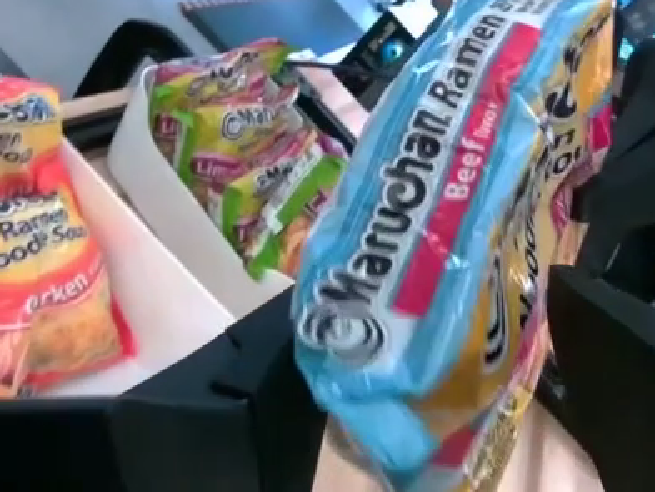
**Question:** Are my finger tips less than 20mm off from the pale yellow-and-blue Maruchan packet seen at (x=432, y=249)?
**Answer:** No

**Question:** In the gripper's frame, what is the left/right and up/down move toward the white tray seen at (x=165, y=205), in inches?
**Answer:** Left 6.7in; down 3.1in

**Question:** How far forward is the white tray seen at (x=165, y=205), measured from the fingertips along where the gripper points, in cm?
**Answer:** Roughly 25.3cm

